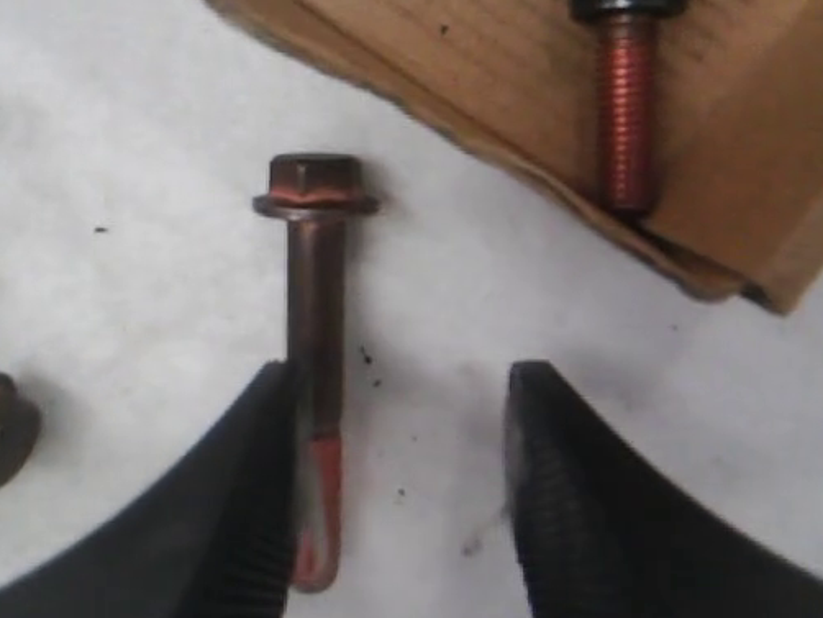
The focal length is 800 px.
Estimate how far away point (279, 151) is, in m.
0.139
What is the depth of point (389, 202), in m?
0.140
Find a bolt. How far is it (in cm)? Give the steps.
Pixel: (312, 331)
Endpoints: (315, 154), (315, 592)
Size in the image = 592 - 154 = 438 px
Real size ≈ 7.5 cm
Distance = focal length * real size / size in the image = 800 * 7.5 / 438 = 13.7 cm
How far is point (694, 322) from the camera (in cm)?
14.0
